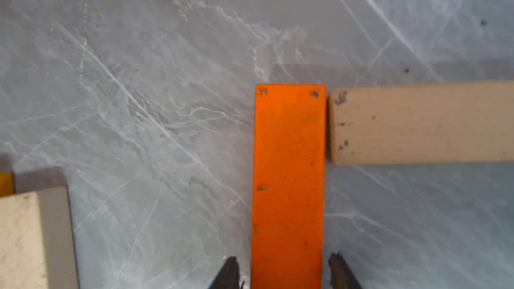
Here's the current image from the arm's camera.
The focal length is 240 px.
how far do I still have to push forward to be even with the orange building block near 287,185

1.5 cm

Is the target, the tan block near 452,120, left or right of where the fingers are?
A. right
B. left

A

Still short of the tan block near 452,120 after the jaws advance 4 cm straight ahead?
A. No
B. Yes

A

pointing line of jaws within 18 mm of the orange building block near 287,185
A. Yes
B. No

B

